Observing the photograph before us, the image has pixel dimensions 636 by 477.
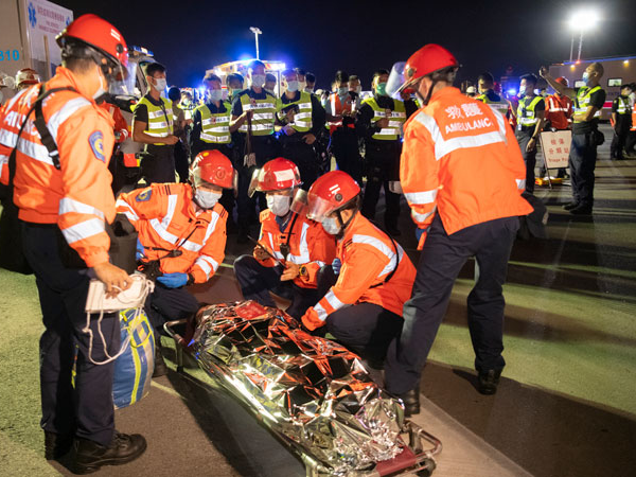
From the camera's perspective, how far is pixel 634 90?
598 inches

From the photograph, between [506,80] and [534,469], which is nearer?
[534,469]

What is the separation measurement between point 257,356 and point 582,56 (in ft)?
187

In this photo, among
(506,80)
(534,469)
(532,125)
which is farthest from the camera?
(506,80)

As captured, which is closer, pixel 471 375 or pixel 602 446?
pixel 602 446

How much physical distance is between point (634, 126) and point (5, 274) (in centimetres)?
1712

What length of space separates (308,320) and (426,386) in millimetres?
868

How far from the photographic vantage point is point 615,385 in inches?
129

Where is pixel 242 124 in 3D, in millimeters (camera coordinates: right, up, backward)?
(-1060, 1589, -7071)

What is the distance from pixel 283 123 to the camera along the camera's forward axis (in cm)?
755

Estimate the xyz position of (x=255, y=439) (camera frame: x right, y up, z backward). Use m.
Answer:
(-0.33, -1.05, -2.65)

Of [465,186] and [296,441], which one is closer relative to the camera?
[296,441]

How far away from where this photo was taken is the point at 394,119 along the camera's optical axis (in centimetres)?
676

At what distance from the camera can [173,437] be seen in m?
2.66

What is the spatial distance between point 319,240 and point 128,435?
182cm

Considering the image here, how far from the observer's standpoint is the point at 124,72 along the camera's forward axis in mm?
2269

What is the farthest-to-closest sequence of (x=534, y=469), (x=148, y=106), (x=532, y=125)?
(x=532, y=125)
(x=148, y=106)
(x=534, y=469)

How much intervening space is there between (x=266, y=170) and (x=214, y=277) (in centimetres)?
162

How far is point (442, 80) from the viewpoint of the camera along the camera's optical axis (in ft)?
9.61

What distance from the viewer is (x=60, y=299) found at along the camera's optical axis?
232cm

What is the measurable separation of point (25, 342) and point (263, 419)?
2.37 metres

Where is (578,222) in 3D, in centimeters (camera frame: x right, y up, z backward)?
(379, 24, -770)

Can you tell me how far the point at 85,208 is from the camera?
1.91 meters
